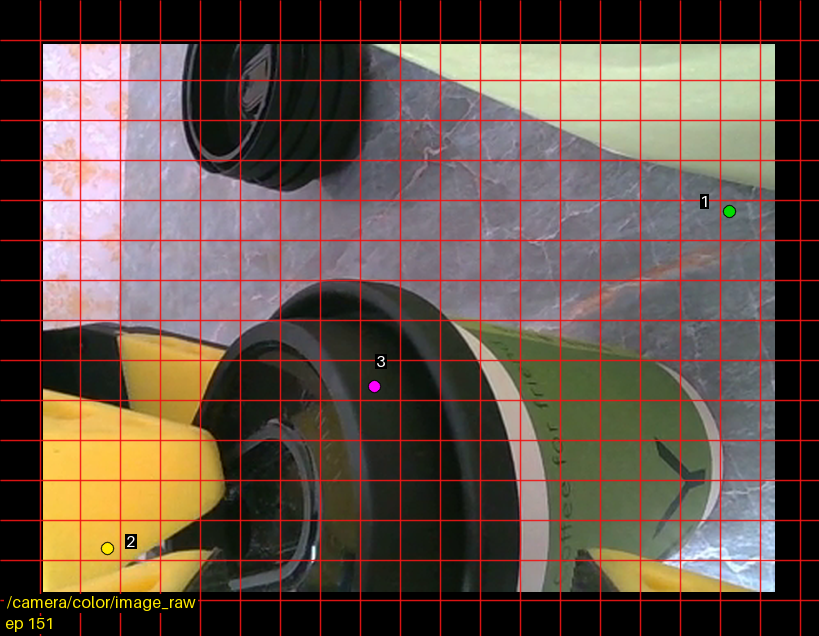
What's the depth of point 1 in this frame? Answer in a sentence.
Its depth is about 18.1 centimeters.
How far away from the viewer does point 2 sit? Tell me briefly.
Roughly 11.0 centimeters.
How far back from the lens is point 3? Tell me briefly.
Roughly 10.6 centimeters.
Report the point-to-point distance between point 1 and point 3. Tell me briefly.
Estimated: 12.8 centimeters.
